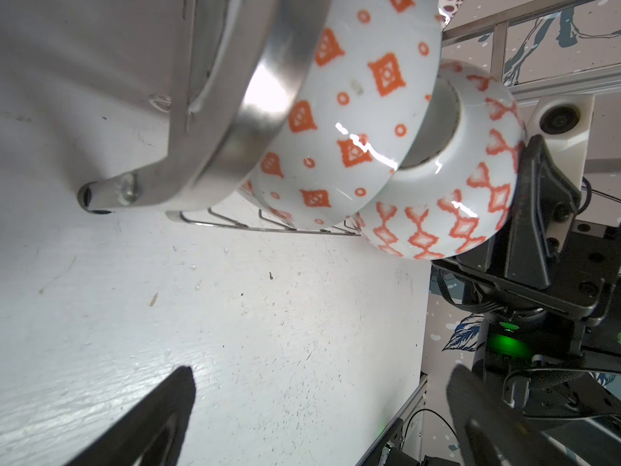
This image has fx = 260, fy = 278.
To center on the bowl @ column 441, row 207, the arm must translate right.
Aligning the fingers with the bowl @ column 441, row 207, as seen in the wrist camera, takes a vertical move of 3.9 centimetres up.
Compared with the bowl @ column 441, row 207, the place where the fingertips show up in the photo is lower.
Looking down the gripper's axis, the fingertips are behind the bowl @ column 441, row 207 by 5.4 centimetres.
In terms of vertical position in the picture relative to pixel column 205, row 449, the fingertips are further up.
